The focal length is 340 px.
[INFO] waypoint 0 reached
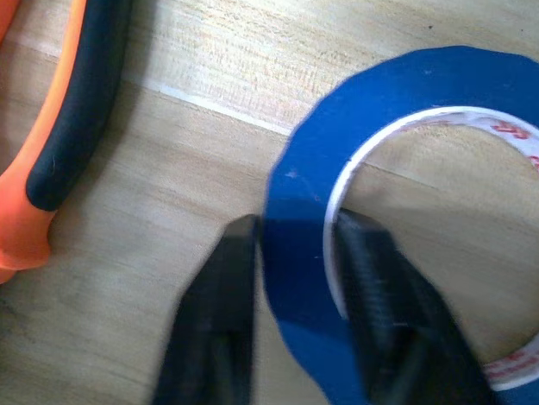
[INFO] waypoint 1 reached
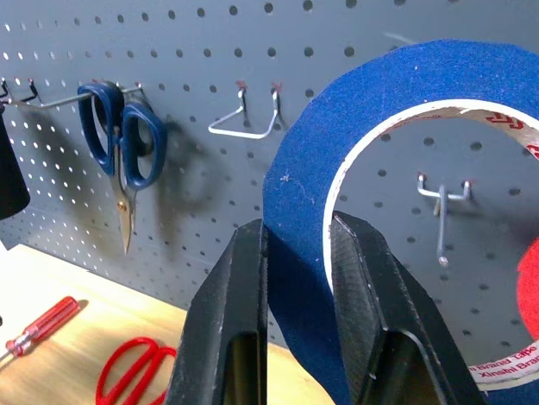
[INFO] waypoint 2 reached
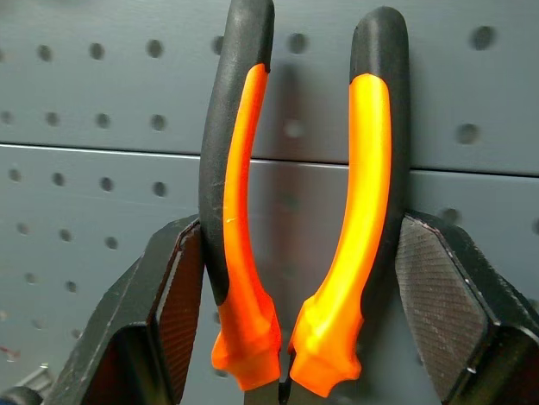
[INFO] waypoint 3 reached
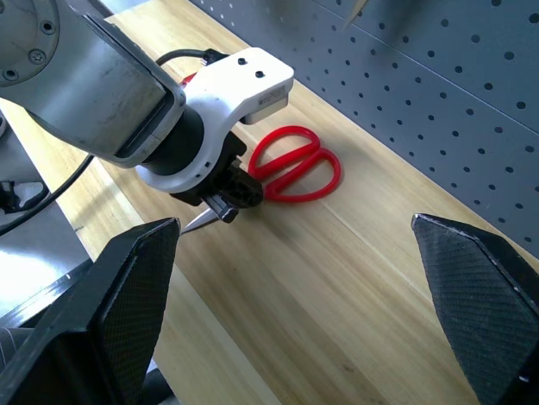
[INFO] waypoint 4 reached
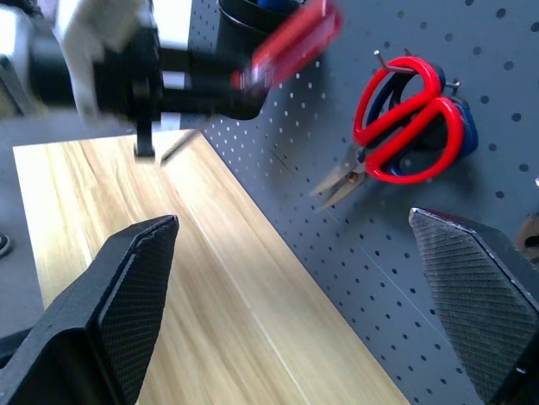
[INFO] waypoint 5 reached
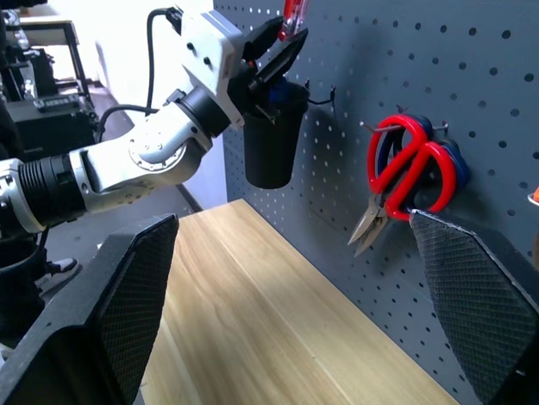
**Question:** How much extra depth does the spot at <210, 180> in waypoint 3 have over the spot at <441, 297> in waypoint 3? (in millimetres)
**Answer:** 153

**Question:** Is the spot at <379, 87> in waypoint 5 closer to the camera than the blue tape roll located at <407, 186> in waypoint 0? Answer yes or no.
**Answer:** No

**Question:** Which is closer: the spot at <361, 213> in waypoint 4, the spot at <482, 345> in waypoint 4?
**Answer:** spot at <482, 345> in waypoint 4

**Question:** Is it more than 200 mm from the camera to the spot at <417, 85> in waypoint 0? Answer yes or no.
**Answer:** No

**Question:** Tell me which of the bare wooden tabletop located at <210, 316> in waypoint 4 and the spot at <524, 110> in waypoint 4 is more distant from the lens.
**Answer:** bare wooden tabletop located at <210, 316> in waypoint 4

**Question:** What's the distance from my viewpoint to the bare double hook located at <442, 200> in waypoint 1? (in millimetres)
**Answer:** 234

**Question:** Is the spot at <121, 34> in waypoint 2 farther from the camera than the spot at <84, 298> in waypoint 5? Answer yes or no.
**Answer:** Yes

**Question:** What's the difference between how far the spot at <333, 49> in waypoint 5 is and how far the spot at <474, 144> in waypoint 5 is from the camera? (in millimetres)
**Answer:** 102

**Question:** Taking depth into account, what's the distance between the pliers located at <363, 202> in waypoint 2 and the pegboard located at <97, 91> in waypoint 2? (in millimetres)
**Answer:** 109

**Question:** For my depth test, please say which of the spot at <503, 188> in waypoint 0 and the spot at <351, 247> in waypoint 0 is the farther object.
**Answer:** spot at <503, 188> in waypoint 0

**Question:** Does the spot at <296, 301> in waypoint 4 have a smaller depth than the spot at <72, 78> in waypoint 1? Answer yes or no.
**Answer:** No

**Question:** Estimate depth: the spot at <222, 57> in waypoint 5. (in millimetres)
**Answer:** 251

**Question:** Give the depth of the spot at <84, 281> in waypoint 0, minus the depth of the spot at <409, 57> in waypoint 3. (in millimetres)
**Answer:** -183

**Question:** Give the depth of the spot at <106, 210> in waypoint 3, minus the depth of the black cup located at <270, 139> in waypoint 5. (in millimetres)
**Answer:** -52

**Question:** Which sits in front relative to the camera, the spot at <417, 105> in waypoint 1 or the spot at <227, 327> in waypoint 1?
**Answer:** spot at <227, 327> in waypoint 1

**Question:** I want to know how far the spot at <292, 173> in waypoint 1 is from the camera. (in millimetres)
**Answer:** 99

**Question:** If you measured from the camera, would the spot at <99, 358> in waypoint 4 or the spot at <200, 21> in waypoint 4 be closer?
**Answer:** spot at <99, 358> in waypoint 4

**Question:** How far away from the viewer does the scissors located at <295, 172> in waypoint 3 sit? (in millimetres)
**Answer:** 332

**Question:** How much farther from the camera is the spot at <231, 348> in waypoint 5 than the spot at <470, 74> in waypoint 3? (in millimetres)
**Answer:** 160

